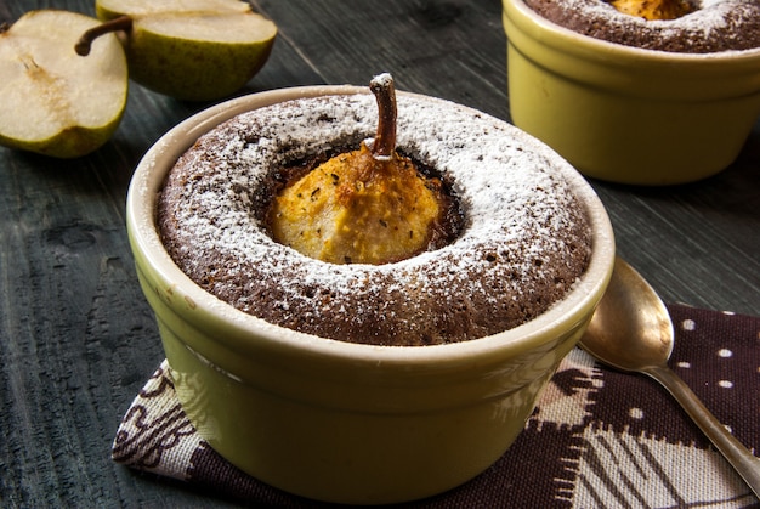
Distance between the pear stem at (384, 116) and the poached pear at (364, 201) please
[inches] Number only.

0.7

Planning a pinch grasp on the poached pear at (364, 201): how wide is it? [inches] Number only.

1.5

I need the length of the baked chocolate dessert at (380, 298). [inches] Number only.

3.5

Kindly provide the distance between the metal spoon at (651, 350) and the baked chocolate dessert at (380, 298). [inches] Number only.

3.6

